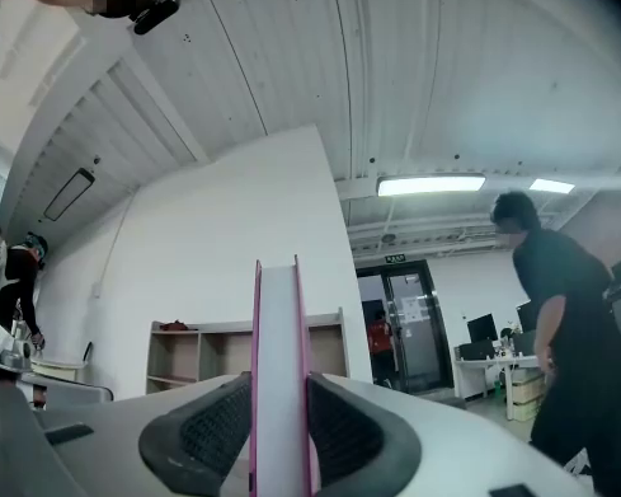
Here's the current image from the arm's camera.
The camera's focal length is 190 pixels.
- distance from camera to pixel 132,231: 1.3 m
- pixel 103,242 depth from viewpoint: 1.3 m
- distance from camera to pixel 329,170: 1.2 m
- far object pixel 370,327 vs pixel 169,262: pixel 370,327
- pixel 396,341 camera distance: 3.0 m
